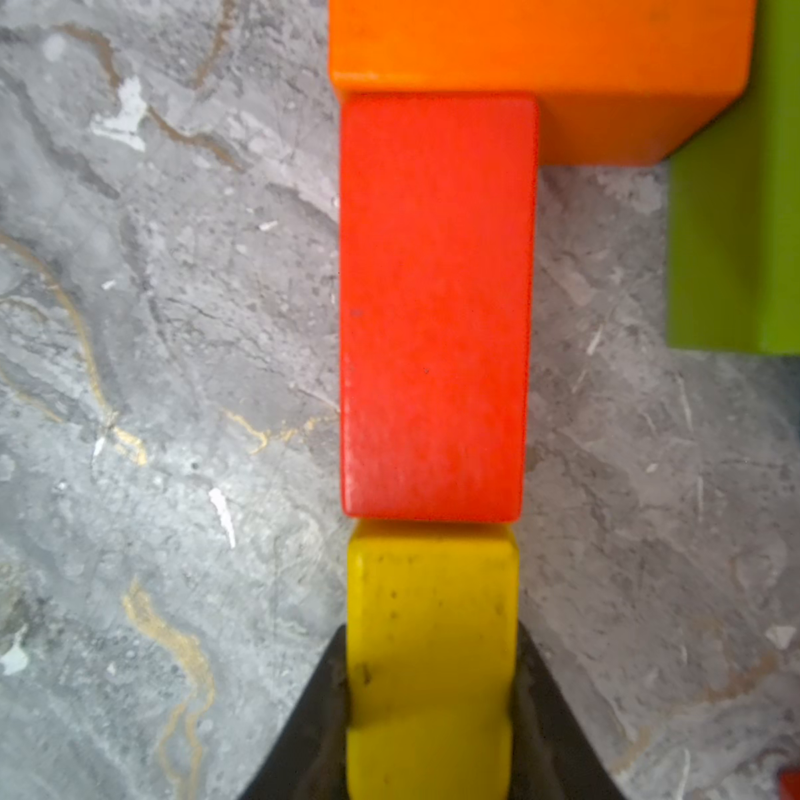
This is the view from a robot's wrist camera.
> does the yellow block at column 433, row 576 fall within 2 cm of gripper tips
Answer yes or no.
no
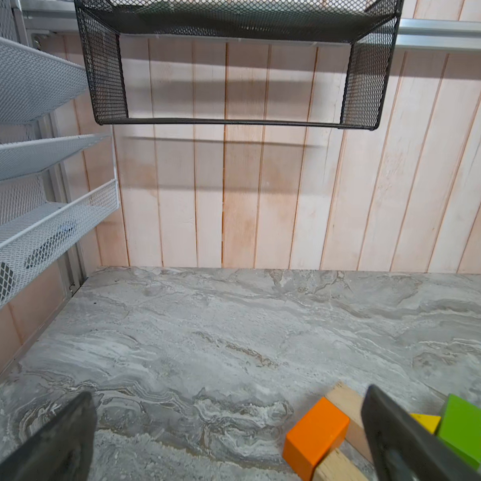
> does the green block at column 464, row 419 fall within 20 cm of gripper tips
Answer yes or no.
no
